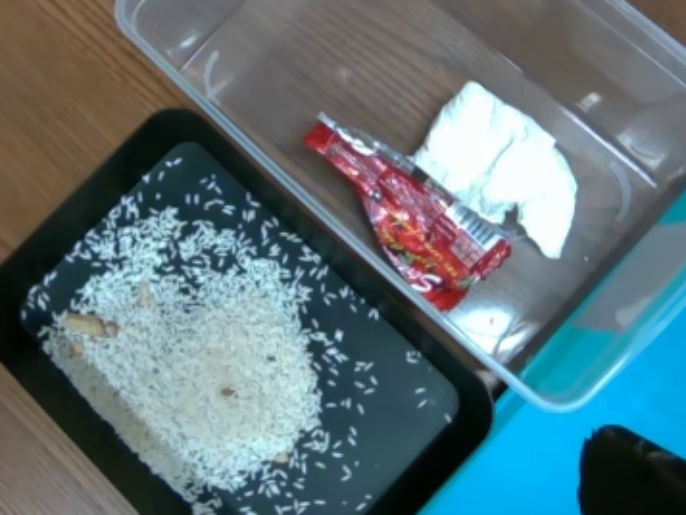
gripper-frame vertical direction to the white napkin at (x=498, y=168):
down
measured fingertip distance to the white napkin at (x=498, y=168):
310 millimeters
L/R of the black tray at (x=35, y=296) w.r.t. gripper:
left
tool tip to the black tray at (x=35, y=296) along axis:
279 millimeters
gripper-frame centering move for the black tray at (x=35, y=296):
166 millimeters left; 148 millimeters down
